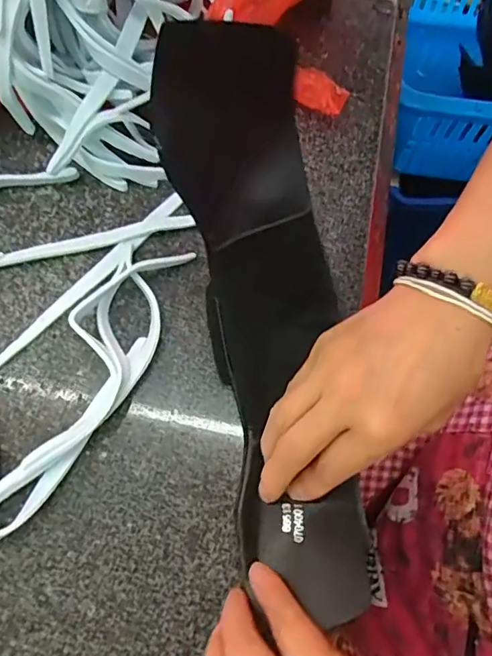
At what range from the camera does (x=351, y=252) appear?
358 millimetres

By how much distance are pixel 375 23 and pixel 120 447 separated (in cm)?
39.8

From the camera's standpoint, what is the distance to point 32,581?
0.284 meters

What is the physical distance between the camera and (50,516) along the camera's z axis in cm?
29.6

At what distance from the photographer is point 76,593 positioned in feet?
0.925

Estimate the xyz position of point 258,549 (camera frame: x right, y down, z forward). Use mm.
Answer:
(7, 122, 283)

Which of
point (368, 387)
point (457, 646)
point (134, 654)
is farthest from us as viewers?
point (457, 646)

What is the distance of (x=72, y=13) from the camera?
13.40 inches

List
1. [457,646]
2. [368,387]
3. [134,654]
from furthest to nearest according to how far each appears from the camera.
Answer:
[457,646] > [134,654] > [368,387]

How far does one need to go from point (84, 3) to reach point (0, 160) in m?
0.127

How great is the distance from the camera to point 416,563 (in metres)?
0.369

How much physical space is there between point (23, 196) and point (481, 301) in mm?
315

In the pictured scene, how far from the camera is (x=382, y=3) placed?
439 millimetres

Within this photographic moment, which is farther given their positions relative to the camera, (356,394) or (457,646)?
(457,646)

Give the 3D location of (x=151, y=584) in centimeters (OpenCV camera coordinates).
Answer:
(-5.2, 14.2, 28.4)

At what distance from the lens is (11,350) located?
328 mm

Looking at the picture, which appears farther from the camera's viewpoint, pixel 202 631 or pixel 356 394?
pixel 202 631

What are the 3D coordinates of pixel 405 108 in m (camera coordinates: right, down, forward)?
(0.179, -0.246, 0.575)

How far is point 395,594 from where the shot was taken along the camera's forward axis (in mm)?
384

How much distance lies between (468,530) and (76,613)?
0.244 metres

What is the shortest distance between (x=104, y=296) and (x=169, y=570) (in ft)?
0.555

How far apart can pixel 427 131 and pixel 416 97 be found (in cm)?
7.3

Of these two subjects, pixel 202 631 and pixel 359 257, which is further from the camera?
pixel 359 257
